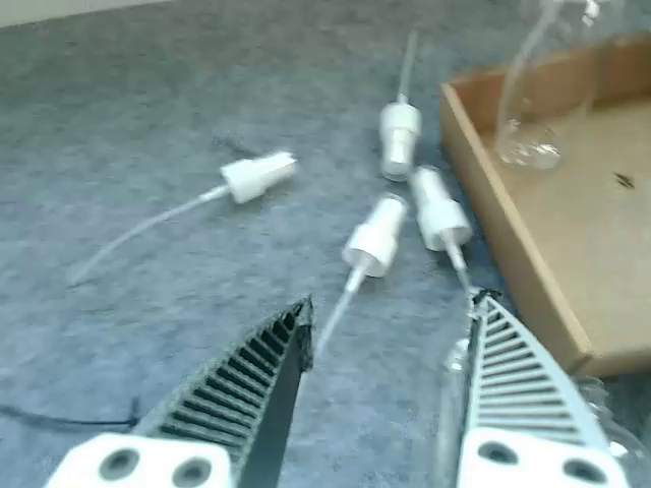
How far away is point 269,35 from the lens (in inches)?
13.90

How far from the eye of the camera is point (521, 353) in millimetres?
99

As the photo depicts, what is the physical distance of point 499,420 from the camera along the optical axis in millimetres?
83

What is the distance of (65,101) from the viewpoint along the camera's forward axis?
1.131ft

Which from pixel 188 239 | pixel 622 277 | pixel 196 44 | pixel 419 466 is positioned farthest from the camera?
pixel 196 44

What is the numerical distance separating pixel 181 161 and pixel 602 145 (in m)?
0.251

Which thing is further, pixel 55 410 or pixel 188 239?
pixel 188 239

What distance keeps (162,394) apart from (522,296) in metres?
0.173

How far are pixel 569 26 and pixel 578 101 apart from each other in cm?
7.7

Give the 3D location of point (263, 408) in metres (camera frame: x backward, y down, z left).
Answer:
(-0.095, 0.034, 0.012)

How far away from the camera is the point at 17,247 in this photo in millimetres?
279

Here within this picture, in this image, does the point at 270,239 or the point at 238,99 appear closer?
the point at 270,239

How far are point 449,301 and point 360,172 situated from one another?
0.094 m

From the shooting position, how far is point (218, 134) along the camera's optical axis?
12.03 inches

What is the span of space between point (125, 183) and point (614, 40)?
295 millimetres

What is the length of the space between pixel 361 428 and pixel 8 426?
0.171m

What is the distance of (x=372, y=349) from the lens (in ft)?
0.714

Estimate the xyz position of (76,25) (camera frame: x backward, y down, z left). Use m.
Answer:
(-0.396, -0.187, 0.213)

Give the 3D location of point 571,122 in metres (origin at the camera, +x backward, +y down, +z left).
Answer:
(-0.268, -0.070, -0.143)

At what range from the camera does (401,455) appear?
19.3cm

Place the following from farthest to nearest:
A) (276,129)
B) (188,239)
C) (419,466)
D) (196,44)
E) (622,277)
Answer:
(196,44) > (276,129) > (188,239) > (622,277) > (419,466)

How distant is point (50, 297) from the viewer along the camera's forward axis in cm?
25.7

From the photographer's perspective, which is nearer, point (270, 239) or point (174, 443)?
point (174, 443)
